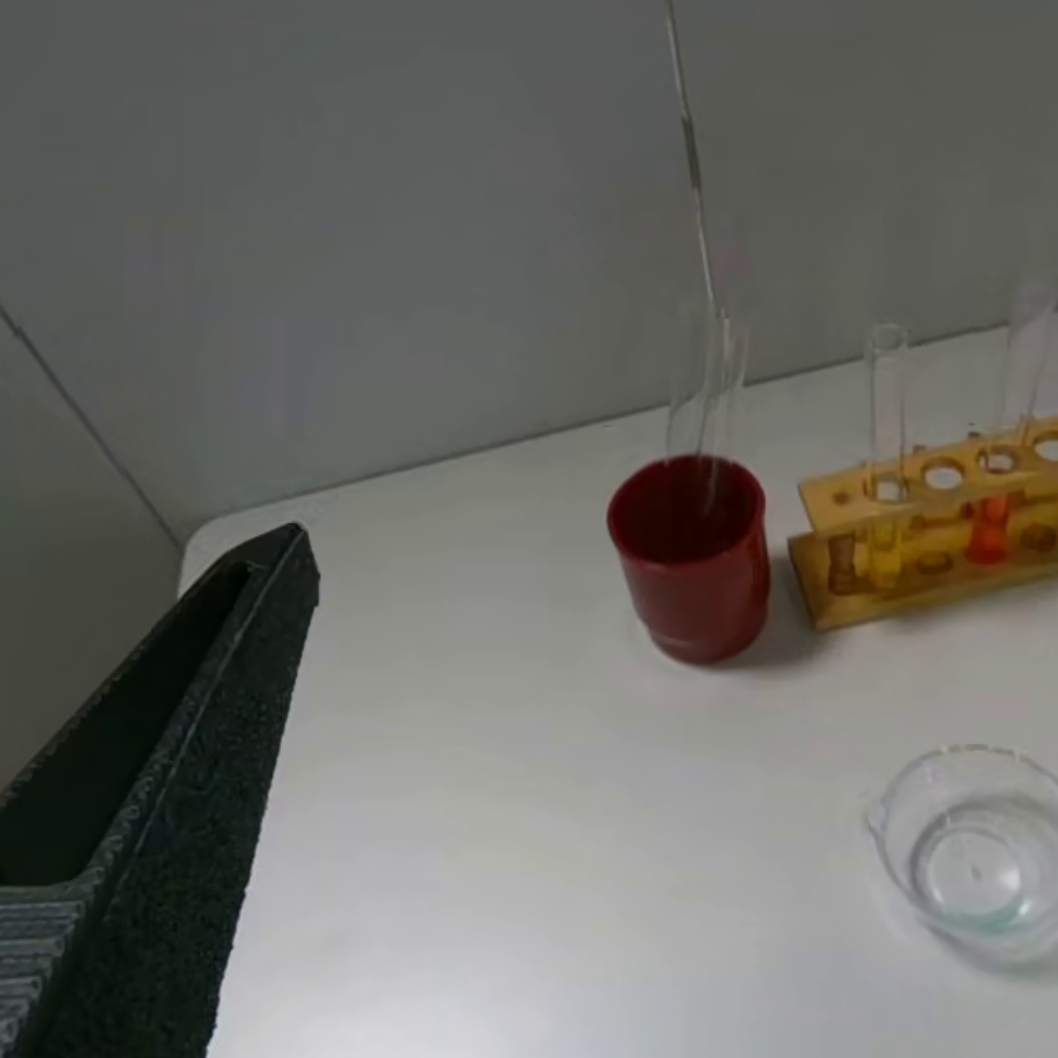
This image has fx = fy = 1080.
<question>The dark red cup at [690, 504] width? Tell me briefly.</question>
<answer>Looks like 3in.</answer>
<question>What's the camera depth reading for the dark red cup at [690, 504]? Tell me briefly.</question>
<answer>Roughly 23in from the viewpoint.</answer>
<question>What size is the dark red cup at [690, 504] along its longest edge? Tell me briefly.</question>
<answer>4in or so.</answer>
